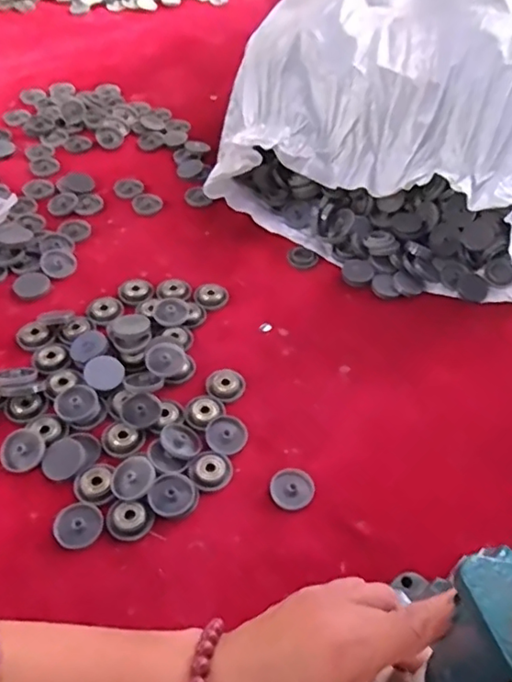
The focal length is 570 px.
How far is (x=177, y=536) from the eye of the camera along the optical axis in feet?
1.371

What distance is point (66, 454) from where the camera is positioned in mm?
454

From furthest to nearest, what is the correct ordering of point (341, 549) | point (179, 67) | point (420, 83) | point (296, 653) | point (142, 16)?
point (142, 16) > point (179, 67) > point (420, 83) > point (341, 549) > point (296, 653)

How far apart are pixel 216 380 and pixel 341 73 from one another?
1.262 feet

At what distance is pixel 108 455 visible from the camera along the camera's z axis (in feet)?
1.508

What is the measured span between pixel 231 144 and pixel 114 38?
1.821ft

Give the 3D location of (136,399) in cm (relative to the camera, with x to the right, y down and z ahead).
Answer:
(-9.9, 5.0, 48.4)

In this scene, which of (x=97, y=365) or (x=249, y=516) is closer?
(x=249, y=516)

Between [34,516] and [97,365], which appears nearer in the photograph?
[34,516]

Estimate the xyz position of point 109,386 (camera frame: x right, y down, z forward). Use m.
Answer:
(-0.124, 0.041, 0.498)

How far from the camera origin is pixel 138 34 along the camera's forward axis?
106.0 centimetres

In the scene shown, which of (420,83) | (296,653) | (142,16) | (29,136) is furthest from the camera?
(142,16)

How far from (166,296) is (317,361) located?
0.163 meters

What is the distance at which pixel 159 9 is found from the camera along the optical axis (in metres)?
1.143

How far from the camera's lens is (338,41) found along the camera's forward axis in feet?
2.184

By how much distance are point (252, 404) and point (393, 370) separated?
140mm

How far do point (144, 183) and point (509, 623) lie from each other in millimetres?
649

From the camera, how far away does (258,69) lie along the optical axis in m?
0.692

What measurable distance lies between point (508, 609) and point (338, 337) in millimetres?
379

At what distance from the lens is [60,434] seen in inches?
18.36

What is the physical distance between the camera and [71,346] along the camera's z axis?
0.533 meters

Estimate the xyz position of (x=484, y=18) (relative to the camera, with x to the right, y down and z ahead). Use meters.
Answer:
(0.262, -0.365, 0.662)
